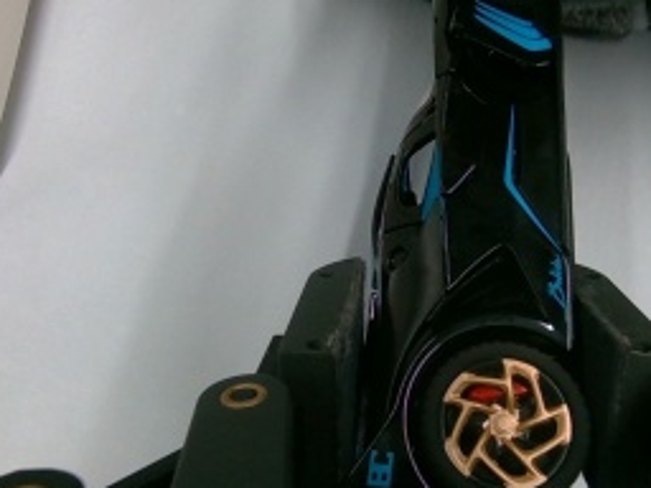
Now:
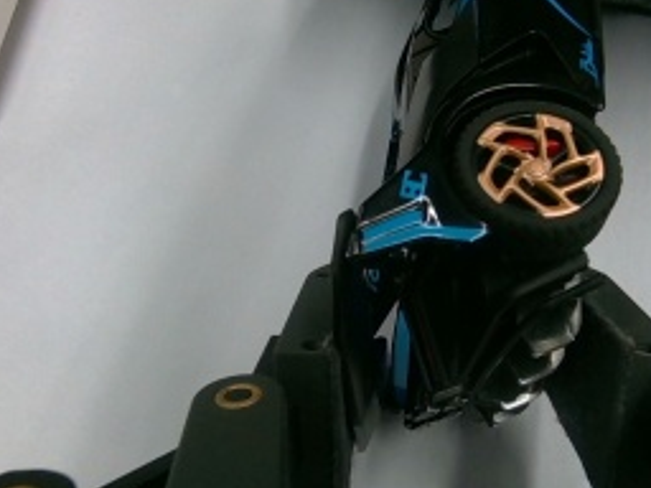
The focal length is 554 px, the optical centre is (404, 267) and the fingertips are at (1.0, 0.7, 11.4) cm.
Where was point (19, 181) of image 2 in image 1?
[40, 206]
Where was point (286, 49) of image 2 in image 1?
[286, 69]
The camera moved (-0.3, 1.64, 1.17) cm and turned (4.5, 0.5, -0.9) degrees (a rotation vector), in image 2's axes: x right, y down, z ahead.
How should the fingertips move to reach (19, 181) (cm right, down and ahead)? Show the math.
In image 1: (40, 206)
Lens distortion: small
Without the rotation = (40, 206) rotated by (-4.5, -0.5, 0.9) degrees = (36, 244)
Disparity in y = 244 − 181 = 63 px
Pixels from centre = 244 − 267 = -23 px
Depth = (focal length × move down − pixels from centre × move ahead) / disparity = (554 × 1.64 − (-23) × 1.17) / 63 = (908.56 − (-26.91)) / 63 = 935.47 / 63 = 14.8 cm
Right of the camera = (x − centre x) × depth / focal length = (19 − 404) × 14.8 / 554 = -10.3 cm
Down from the camera = (y − centre y) × depth / focal length = (181 − 267) × 14.8 / 554 = -2.3 cm
From the fingertips = (right, down, depth) − fingertips = (-10.3, -2.3, 14.8) − (1.0, 0.7, 11.4) = (-11.3, -3.0, 3.4) cm
Between the fingers? no
